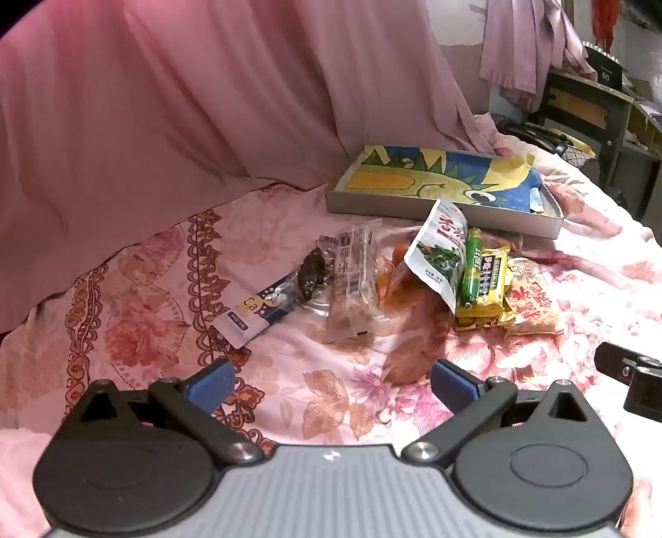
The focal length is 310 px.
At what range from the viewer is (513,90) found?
0.64m

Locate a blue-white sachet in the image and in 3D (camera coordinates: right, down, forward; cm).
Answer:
(257, 315), at (-7.2, 2.5, 28.5)

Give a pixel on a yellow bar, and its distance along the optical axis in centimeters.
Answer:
[488,292], 27.7 centimeters

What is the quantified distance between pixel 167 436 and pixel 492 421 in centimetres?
8.5

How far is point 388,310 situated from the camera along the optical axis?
0.30 m

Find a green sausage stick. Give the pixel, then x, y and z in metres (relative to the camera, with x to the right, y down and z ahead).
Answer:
[472,265], at (0.145, -0.024, 0.296)

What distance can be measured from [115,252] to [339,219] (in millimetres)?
329

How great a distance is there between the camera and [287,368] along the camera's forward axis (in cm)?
25.3

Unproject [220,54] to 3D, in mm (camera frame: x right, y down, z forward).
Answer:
(-181, -376, 362)

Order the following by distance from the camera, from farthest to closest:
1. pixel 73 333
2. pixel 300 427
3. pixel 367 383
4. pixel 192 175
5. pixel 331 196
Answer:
pixel 192 175, pixel 331 196, pixel 73 333, pixel 367 383, pixel 300 427

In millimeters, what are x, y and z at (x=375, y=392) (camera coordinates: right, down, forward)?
(34, 83, 235)

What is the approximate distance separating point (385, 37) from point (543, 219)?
47.5 centimetres

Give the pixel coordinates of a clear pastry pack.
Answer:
[351, 281]

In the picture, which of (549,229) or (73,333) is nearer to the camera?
(73,333)

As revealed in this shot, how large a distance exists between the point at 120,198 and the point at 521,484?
572mm

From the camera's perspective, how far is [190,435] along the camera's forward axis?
0.07 meters

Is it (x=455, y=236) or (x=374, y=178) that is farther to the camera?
(x=374, y=178)

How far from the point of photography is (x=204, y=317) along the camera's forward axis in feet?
0.96

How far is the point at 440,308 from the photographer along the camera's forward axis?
11.65 inches

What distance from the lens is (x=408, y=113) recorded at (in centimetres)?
57.5

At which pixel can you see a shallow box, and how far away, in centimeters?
[386, 204], 40.7 centimeters

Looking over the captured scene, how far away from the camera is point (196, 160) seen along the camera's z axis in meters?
0.49
